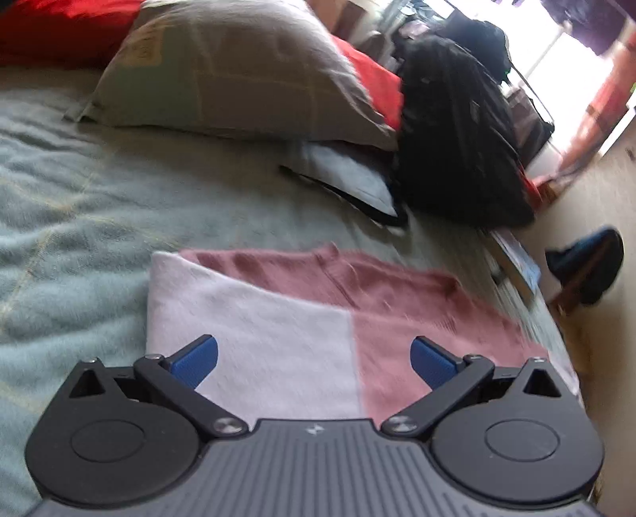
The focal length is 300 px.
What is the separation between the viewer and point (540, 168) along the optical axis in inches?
62.89

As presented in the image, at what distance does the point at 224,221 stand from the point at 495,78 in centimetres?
183.3

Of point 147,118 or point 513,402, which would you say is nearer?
point 513,402

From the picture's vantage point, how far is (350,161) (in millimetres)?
482

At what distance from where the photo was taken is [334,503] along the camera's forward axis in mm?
38

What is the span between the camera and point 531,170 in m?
1.677

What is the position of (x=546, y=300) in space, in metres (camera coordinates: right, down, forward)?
(1.115, 0.157, 1.097)

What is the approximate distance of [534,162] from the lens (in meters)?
1.649

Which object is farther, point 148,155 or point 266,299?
point 148,155

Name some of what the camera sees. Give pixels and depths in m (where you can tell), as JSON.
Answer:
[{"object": "floor", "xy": [604, 191]}, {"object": "sweater", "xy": [318, 318], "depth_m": 0.232}]

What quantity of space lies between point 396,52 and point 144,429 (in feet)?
6.085

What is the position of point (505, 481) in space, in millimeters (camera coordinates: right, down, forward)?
(36, 40, 36)

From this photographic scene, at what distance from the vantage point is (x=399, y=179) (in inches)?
18.95

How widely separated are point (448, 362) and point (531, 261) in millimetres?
865

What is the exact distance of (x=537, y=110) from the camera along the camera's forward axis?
1.421 meters

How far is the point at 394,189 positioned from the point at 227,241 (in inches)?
13.18

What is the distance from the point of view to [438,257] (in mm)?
426

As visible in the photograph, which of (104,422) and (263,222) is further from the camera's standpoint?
(263,222)
